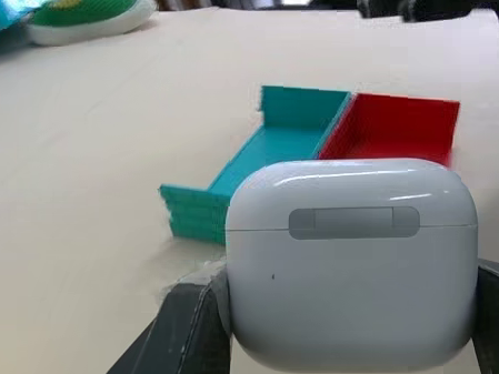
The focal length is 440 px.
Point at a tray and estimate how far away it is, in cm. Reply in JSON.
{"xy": [379, 125], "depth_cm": 33.8}
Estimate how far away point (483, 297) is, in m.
0.09
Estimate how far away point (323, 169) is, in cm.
9.2
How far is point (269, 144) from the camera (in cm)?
36.2
